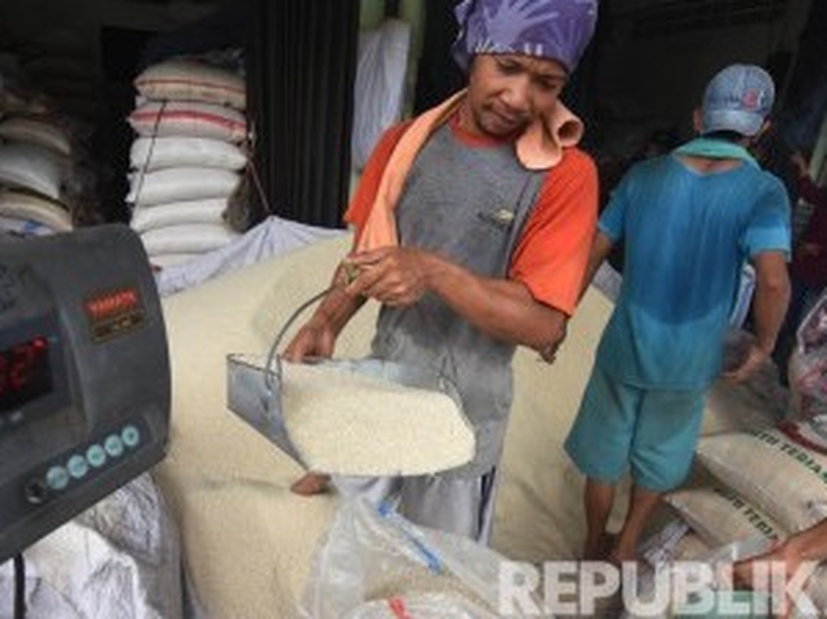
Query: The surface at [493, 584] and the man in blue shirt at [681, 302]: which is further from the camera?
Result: the man in blue shirt at [681, 302]
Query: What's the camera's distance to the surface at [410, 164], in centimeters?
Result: 173.6 cm
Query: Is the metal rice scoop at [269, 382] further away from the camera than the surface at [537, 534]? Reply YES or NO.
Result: NO
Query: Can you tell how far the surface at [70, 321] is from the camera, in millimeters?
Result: 1083 mm
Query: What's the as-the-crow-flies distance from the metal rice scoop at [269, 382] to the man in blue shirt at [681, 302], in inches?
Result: 57.4 in
